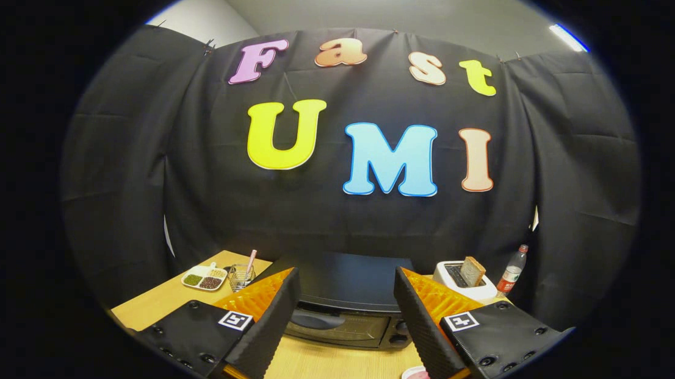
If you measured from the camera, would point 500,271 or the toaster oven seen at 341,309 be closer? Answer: the toaster oven seen at 341,309
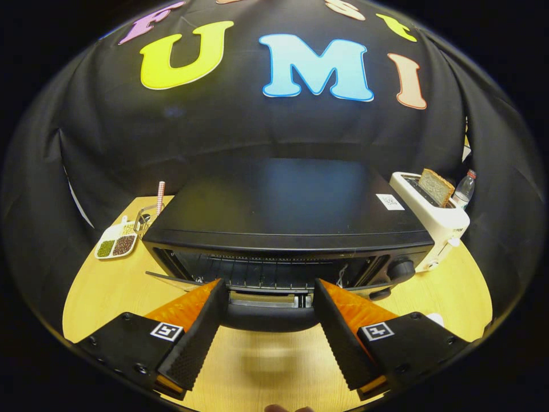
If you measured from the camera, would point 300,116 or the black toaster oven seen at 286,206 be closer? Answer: the black toaster oven seen at 286,206
